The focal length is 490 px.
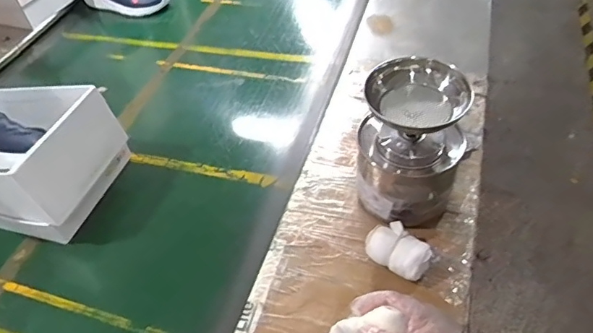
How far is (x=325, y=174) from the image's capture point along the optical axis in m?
0.775

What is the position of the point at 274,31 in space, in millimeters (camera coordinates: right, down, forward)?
(-52, -321, 1153)

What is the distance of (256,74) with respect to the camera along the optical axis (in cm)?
103.8

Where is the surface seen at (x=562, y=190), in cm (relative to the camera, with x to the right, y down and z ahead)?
(93.5, 8.4, 170.9)

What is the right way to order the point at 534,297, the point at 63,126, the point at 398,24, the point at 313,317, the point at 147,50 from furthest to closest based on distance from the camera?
the point at 534,297
the point at 147,50
the point at 398,24
the point at 63,126
the point at 313,317

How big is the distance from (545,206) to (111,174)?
1.484 m

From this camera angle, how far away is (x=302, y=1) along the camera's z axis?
131.7 cm

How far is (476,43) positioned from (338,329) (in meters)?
0.792

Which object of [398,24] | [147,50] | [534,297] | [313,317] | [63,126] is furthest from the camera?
[534,297]

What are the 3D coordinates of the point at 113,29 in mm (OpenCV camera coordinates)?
(-523, -394, 1388)

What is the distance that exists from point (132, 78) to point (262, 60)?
436 millimetres

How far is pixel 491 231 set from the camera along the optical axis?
62.71 inches

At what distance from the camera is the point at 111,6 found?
1.310 metres

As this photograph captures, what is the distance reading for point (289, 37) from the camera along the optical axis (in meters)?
1.146

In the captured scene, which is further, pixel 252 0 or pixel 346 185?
pixel 252 0

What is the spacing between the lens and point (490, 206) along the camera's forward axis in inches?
67.24

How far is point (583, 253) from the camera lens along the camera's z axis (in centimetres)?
143.8

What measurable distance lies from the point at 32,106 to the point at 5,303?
0.333 m

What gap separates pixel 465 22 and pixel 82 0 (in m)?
1.017

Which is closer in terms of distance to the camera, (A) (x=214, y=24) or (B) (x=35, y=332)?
(B) (x=35, y=332)

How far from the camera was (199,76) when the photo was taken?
3.489ft

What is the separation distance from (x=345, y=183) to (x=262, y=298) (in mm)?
228
